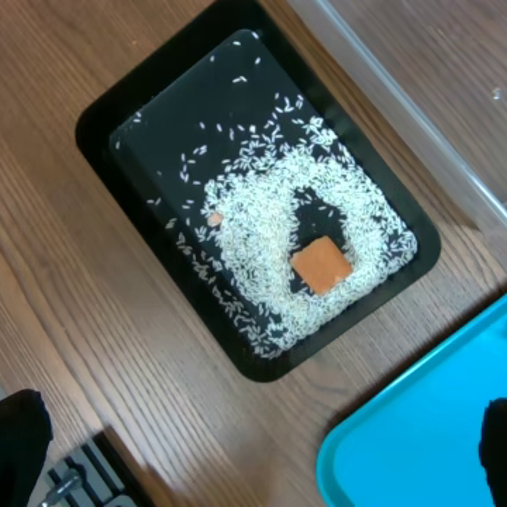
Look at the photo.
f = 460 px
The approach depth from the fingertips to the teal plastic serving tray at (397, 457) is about 197 millimetres.
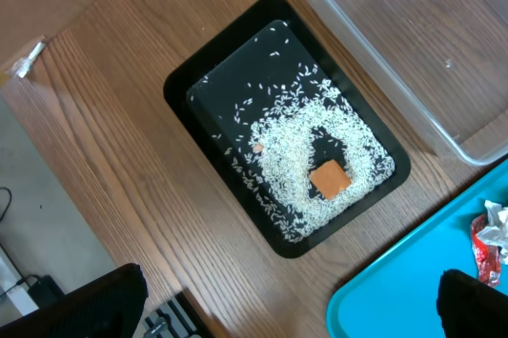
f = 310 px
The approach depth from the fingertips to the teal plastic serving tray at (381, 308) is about 197 millimetres.
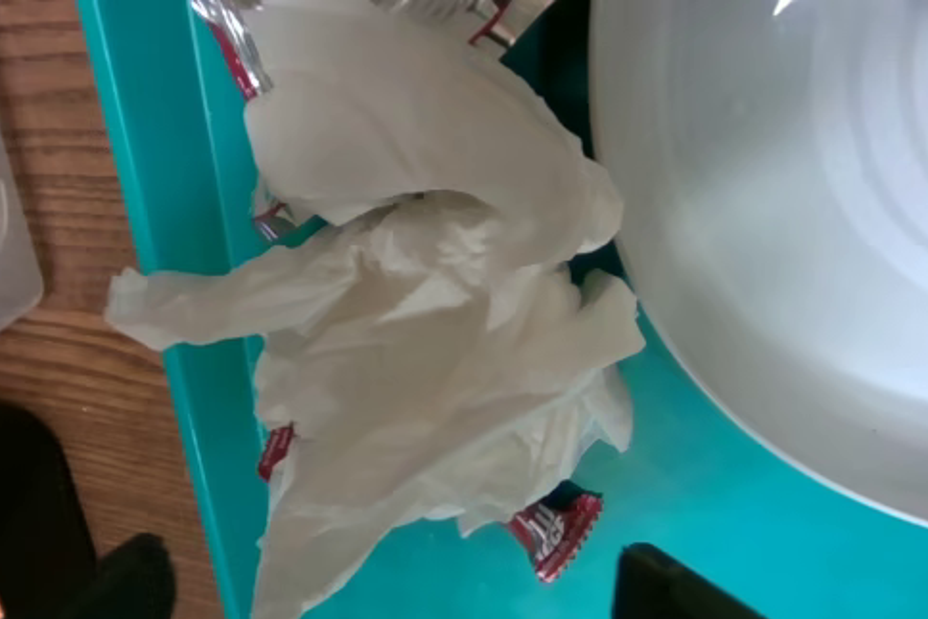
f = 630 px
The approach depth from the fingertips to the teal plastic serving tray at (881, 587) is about 39 millimetres.
